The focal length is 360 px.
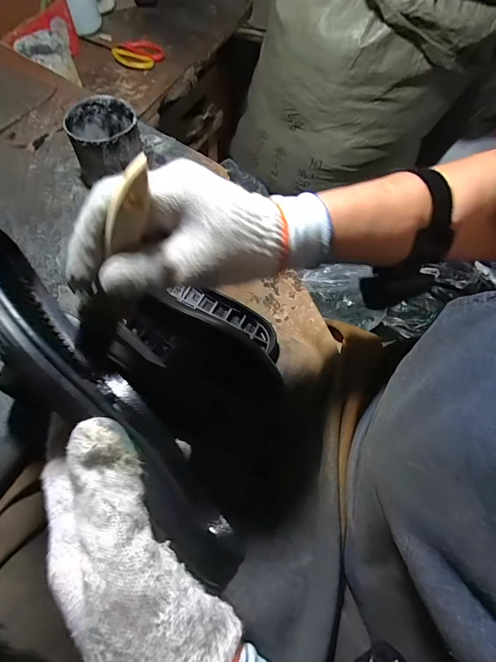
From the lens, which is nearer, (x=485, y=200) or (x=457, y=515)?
(x=457, y=515)

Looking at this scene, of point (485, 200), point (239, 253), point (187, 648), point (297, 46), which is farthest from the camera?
point (297, 46)

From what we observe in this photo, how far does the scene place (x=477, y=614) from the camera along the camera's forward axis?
0.505 feet

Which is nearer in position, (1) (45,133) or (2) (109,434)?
(2) (109,434)

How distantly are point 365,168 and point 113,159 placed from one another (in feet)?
2.324

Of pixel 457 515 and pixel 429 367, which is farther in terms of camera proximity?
pixel 429 367

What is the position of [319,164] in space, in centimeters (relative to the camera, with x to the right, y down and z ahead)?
(18.8, -44.0, 94.3)

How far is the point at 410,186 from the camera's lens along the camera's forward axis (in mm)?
283

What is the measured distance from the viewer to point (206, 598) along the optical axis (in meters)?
0.169

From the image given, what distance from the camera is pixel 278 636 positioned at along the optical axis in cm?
30.6

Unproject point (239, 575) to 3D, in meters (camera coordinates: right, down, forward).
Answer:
(-0.008, 0.235, 0.342)

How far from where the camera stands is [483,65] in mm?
747

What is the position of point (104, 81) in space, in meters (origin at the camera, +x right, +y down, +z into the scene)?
(-0.298, -0.518, 0.741)

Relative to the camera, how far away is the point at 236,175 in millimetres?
1207

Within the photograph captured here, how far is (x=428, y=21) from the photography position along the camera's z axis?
24.37 inches

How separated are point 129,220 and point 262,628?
349 millimetres

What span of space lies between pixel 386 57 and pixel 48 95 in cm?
62.6

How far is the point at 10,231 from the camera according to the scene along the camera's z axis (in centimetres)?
49.2

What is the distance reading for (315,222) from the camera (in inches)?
10.04

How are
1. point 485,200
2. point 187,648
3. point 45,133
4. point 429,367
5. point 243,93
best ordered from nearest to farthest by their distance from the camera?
point 187,648 → point 429,367 → point 485,200 → point 45,133 → point 243,93

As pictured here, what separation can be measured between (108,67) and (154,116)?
20.4 centimetres

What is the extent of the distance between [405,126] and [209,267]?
0.854 m

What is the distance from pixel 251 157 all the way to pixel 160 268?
39.14 inches
